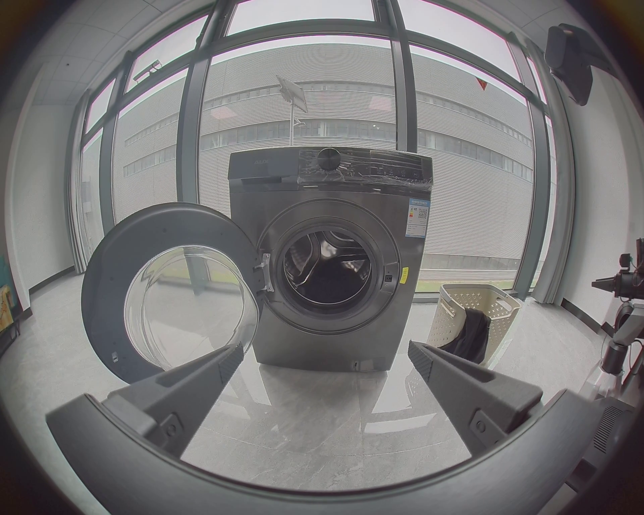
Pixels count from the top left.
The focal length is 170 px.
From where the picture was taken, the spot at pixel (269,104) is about 90 cm away.
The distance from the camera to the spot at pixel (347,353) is 62 cm.
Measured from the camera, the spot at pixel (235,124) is 95 cm away.
